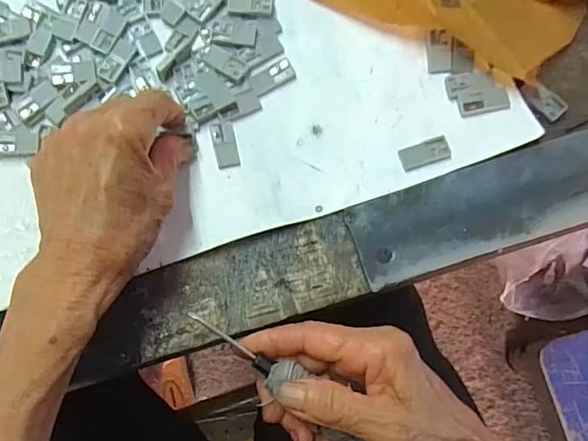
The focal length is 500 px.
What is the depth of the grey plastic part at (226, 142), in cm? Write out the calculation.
Opposite edges: (219, 121), (230, 167)
True size ≈ 2.8 cm
Size in pixels = √((230 − 219)² + (167 − 121)²) = 47 px
Depth = focal length × true size / size in pixels = 500 × 2.8 / 47 = 29.8 cm
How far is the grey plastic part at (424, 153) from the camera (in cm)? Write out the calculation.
Opposite edges: (400, 163), (449, 145)
True size ≈ 3.1 cm
Size in pixels = √((449 − 400)² + (163 − 145)²) = 52 px
Depth = focal length × true size / size in pixels = 500 × 3.1 / 52 = 29.8 cm
